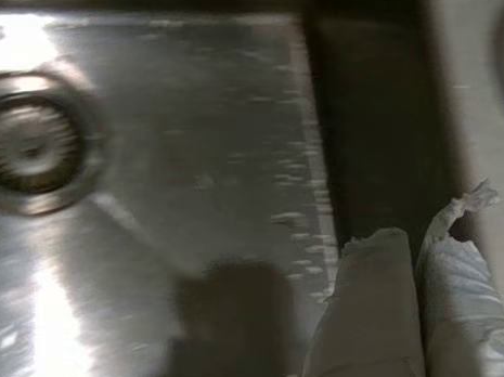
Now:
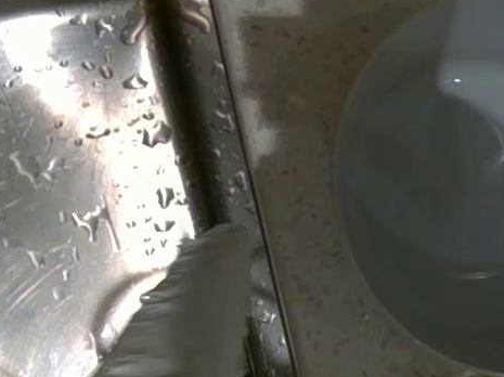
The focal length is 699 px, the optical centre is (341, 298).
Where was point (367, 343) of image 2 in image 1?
[500, 160]
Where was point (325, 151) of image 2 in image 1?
[475, 53]
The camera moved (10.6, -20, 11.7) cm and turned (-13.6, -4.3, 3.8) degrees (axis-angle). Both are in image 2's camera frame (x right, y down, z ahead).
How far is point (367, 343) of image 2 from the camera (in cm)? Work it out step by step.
Match in image 1: (500, 160)
Lens distortion: small
Without the rotation = (500, 160) rotated by (13.6, 4.3, -3.8) degrees = (556, -43)
Disparity in y = -43 - 343 = -386 px
Pixels from centre = -43 - 298 = -341 px
Depth = (focal length * move down - pixels from centre * move ahead) / disparity = (699 * (-20) - (-341) * 11.7) / (-386) = (-13980 - (-3989.7)) / (-386) = -9990.3 / (-386) = 25.9 cm
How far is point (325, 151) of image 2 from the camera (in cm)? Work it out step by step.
Match in image 1: (475, 53)
Lens distortion: small
Without the rotation = (475, 53) rotated by (13.6, 4.3, -3.8) degrees = (526, -173)
Disparity in y = -173 - 151 = -324 px
Pixels from centre = -173 - 298 = -471 px
Depth = (focal length * move down - pixels from centre * move ahead) / disparity = (699 * (-20) - (-471) * 11.7) / (-324) = (-13980 - (-5510.7)) / (-324) = -8469.3 / (-324) = 26.1 cm
